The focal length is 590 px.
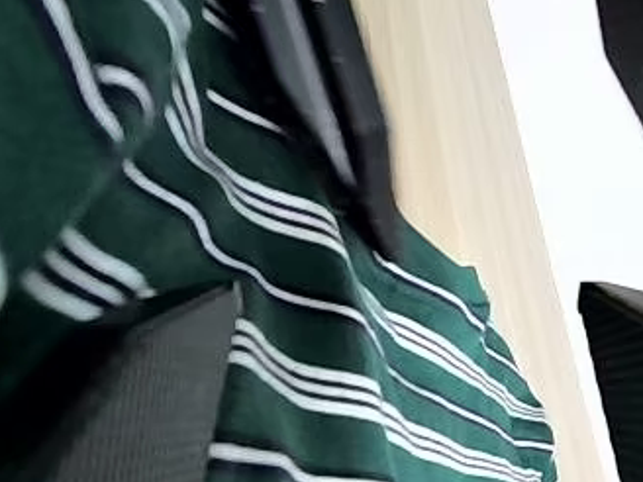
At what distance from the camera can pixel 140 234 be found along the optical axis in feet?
0.359

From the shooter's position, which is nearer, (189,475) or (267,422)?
(189,475)

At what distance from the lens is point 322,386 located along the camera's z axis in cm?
13.8

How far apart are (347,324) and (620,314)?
0.253 feet

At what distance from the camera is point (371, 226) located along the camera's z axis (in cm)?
15.4

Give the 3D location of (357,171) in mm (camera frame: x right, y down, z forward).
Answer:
(9, -17, 143)

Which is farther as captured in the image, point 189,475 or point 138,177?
point 138,177

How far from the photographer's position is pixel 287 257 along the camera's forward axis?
141mm

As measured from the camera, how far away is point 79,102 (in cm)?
9.4

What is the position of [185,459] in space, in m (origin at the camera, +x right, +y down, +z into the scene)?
(-0.018, 0.029, 0.079)

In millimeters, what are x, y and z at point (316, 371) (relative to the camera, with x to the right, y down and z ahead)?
(-1, 31, 139)

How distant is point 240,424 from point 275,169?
0.206 feet

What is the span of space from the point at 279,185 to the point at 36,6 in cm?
6.7

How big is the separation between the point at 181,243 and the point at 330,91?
0.166ft

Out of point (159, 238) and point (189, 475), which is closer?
point (189, 475)

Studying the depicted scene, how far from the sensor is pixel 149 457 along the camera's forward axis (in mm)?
71

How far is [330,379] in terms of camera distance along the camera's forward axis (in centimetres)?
14.1

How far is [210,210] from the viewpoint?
0.412ft

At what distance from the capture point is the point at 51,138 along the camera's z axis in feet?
0.294

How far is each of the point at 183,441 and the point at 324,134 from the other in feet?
0.268
